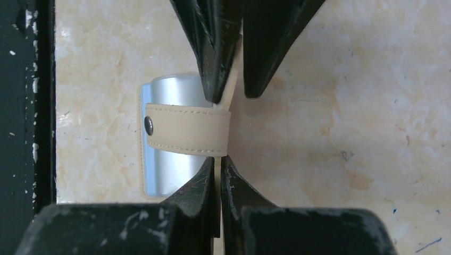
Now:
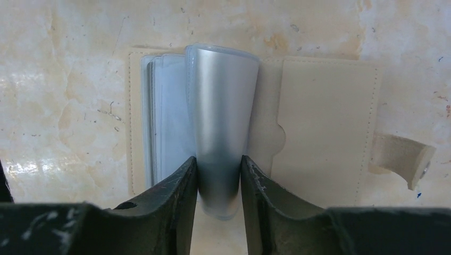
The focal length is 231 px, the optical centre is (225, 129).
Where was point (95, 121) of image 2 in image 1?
[135, 131]
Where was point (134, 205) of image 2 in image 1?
on the gripper
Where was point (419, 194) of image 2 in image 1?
[395, 210]
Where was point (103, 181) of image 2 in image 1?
[132, 180]
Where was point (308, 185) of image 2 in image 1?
[300, 195]
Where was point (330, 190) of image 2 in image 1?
[318, 201]
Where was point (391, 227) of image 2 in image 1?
on the gripper
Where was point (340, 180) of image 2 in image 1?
[327, 193]
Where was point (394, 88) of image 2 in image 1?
[364, 120]
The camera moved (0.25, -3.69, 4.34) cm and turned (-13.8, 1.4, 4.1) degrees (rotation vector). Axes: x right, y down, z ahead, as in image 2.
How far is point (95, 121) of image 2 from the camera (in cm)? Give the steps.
Same point in image 1: (135, 131)
Lens distortion: small
Corrected for the turn = (135, 131) rotated by (13.8, -1.4, -4.1) degrees = (124, 81)
Parallax in y = 81 - 121 = -40 px
Pixels from centre = 81 - 129 = -48 px
Depth = (focal length · move down - pixels from centre · move ahead) / parallax = (231 · (-3.69) - (-48) · 4.34) / (-40) = (-852.39 - (-208.32)) / (-40) = -644.07 / (-40) = 16.1 cm
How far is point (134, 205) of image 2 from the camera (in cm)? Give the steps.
Same point in image 1: it moves with the camera, so can't triangulate
Estimated depth ≈ 7.2 cm
